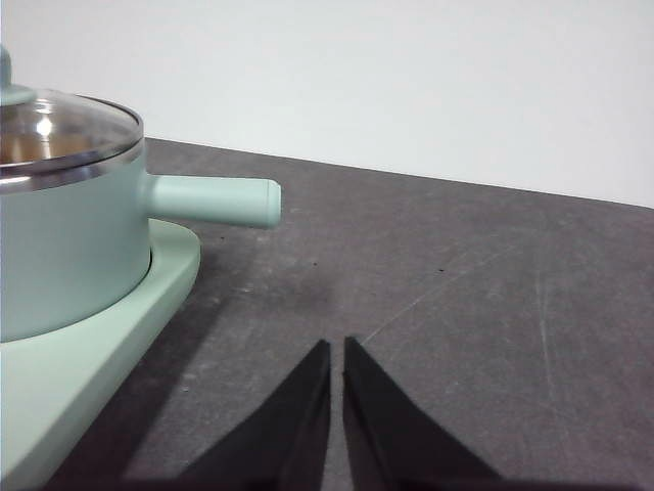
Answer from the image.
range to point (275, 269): 17 inches
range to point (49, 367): 9 inches
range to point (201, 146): 30 inches
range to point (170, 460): 10 inches
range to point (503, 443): 11 inches
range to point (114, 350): 10 inches
